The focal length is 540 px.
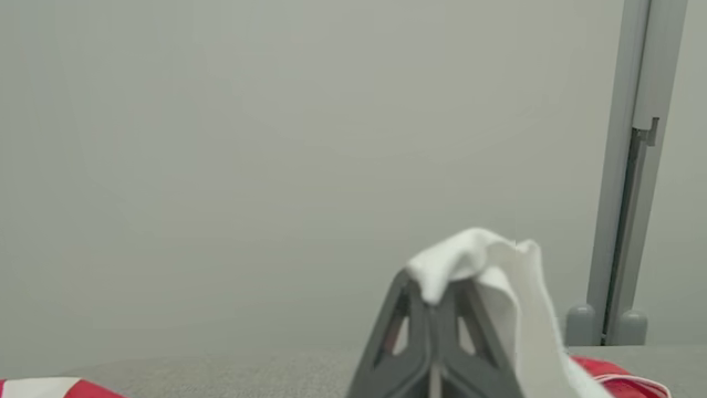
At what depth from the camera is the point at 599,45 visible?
595mm

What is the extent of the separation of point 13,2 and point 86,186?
0.22 m

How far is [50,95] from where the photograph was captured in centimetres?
69.8

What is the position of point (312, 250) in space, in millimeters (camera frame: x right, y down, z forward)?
(-51, 69, 719)

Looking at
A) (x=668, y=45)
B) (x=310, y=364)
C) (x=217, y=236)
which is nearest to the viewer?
(x=310, y=364)

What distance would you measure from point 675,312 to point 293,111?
563 mm

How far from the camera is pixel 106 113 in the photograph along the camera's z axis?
69.7 cm

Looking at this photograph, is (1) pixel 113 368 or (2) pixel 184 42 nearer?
(1) pixel 113 368

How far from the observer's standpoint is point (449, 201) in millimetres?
674

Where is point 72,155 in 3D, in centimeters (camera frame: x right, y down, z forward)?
(-33.7, -5.1, 71.9)

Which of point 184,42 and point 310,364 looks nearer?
point 310,364

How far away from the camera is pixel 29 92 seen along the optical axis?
700 millimetres

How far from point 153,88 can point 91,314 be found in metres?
0.33

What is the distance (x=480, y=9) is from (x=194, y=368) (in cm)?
46.5

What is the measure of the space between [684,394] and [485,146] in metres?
0.38

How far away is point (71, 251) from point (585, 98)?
0.68 metres

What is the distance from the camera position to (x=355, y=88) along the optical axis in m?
0.65

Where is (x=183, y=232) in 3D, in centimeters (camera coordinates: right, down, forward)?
(-21.5, 4.6, 73.4)

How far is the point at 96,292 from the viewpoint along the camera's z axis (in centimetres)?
77.8

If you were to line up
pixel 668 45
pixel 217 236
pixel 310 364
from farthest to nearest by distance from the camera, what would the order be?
pixel 217 236 > pixel 668 45 > pixel 310 364

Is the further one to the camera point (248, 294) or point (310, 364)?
point (248, 294)

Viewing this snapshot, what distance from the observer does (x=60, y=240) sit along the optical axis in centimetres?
75.9

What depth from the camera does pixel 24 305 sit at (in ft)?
2.62
